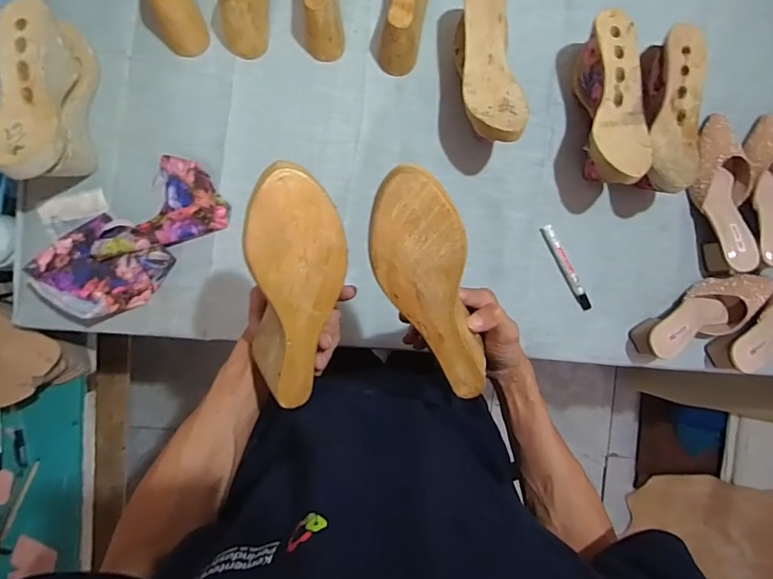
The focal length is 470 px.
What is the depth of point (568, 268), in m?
0.744
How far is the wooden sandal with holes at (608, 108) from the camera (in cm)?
69.1
